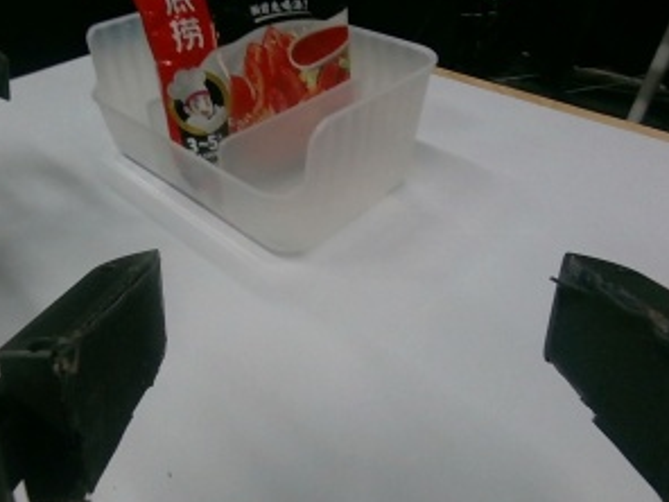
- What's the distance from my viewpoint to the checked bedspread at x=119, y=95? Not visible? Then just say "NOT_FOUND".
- NOT_FOUND
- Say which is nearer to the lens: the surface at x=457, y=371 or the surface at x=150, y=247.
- The surface at x=457, y=371
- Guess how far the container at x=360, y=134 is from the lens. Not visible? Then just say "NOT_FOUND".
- 27.4 cm
